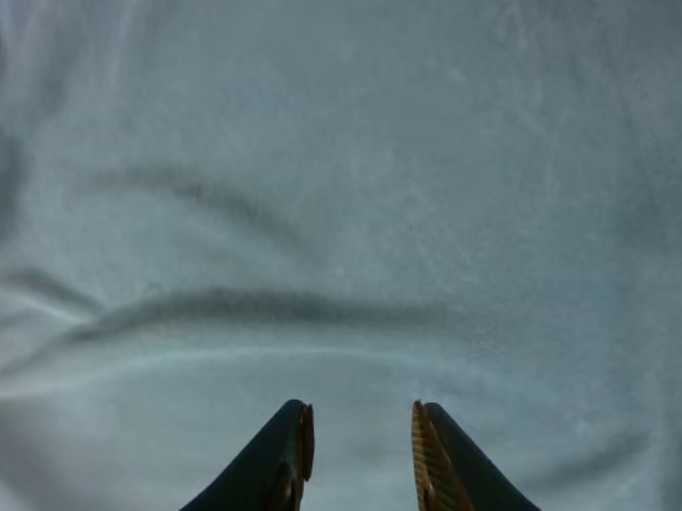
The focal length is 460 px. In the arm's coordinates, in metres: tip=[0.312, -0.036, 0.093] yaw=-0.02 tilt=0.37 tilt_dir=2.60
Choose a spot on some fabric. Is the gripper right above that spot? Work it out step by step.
Fabric: at (353, 204)
Going straight down, the gripper lands at: (445, 277)
Error right in the image ≈ -0.041 m
Error up in the image ≈ 0.028 m
Image right, in the arm's axes = (cos(yaw), sin(yaw)) = (cos(-0.02), sin(-0.02)) = (1.000, -0.020)
Image up, in the arm's axes = (-sin(yaw), cos(yaw)) = (0.020, 1.000)
Move = error right × image right + error up × image up = -0.041 × (1.000, -0.020) + 0.028 × (0.020, 1.000) = (-0.040, 0.029) m
Goal = tip + move = (0.312, -0.036) + (-0.040, 0.029) = (0.272, -0.007) m
Distance to move = √((-0.040)² + 0.029²) = 0.049 m
Lined up (within 0.02 m)? 0.049 ≥ 0.02, so no
